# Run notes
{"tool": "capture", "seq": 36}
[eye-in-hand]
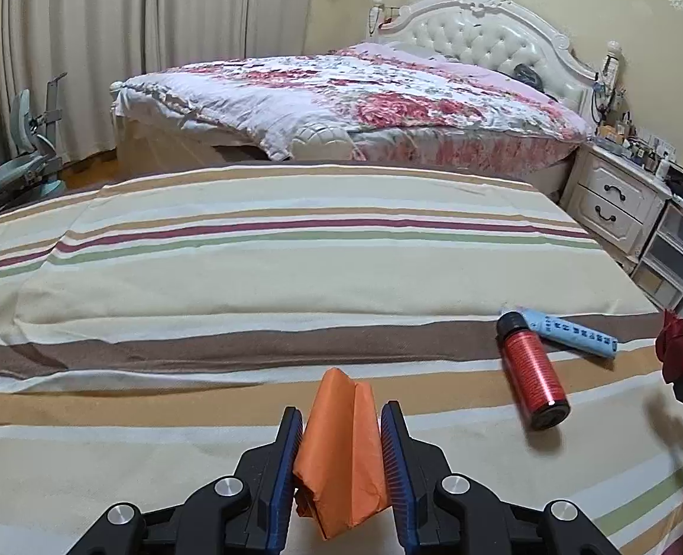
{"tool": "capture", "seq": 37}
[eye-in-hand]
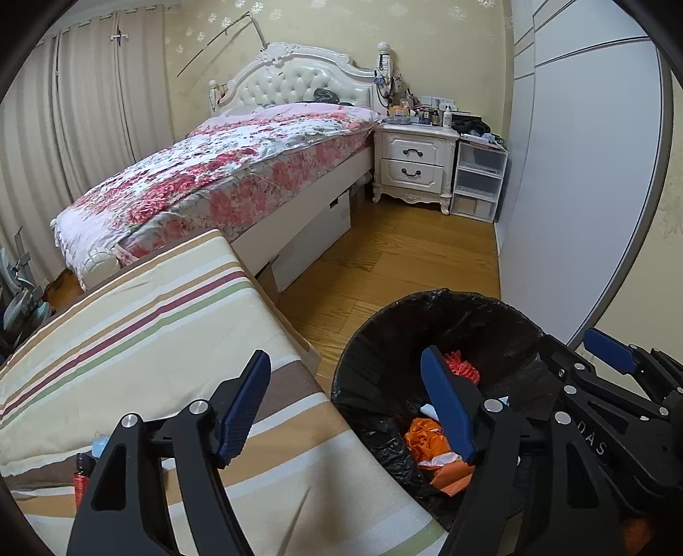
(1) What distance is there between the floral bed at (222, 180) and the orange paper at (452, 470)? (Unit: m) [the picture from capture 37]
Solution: 0.783m
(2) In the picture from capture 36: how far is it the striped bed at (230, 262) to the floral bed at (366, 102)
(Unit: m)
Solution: 0.561m or so.
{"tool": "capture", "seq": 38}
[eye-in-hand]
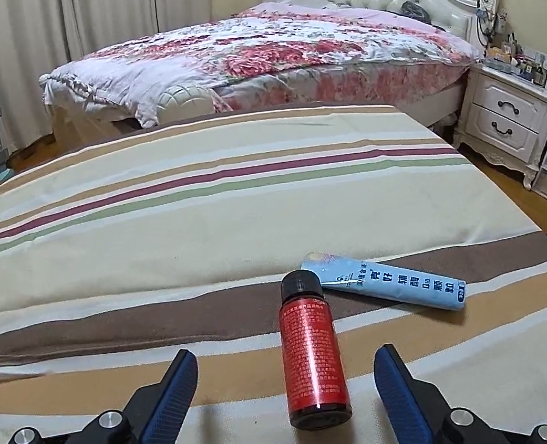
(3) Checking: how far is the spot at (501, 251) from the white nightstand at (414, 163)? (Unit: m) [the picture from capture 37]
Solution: Somewhere around 0.760m.
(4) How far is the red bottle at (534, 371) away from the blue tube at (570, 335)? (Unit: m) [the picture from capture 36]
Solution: About 0.063m apart.
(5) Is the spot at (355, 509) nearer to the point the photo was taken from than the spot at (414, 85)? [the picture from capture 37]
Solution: yes
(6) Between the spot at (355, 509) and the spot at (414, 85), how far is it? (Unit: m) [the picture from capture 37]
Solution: 2.160m
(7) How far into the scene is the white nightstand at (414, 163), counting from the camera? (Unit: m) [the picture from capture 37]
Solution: The camera is 1.478m from the white nightstand at (414, 163).
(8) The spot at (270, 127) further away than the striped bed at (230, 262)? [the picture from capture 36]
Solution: yes
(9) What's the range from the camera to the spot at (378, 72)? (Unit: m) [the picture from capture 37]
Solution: Approximately 1.406m.
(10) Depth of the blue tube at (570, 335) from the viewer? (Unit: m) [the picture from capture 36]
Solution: Depth: 0.201m.
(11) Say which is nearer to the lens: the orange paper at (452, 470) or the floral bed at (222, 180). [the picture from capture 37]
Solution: That's the orange paper.
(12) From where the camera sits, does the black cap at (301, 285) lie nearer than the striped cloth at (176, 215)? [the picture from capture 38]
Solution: yes
